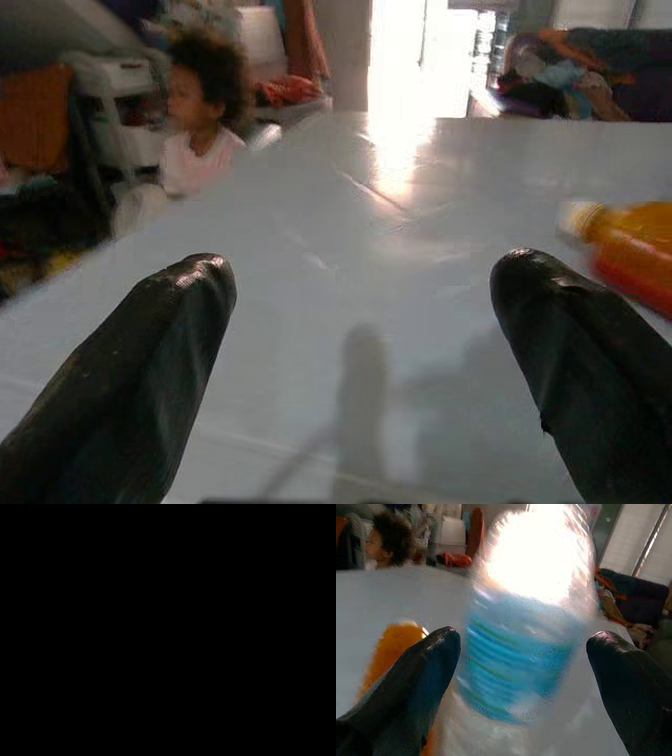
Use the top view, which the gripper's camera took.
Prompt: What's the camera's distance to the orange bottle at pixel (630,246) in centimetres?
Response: 27.1 cm

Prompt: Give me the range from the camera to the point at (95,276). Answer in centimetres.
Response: 32.1 cm

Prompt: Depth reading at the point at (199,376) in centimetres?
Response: 8.4 cm

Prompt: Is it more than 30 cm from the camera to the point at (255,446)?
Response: no

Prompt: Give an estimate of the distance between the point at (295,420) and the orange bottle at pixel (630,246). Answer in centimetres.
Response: 23.3 cm

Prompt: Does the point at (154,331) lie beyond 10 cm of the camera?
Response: no

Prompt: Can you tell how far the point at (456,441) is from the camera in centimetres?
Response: 19.4 cm

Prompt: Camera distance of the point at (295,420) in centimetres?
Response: 20.5 cm

